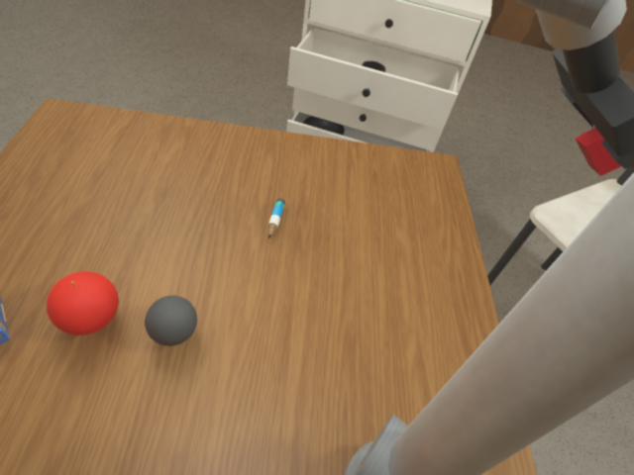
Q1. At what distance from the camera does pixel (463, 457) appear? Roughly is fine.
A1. 298mm

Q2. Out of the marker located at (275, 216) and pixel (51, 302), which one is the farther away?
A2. The marker located at (275, 216)

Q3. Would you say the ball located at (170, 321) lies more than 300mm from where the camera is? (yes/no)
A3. Yes

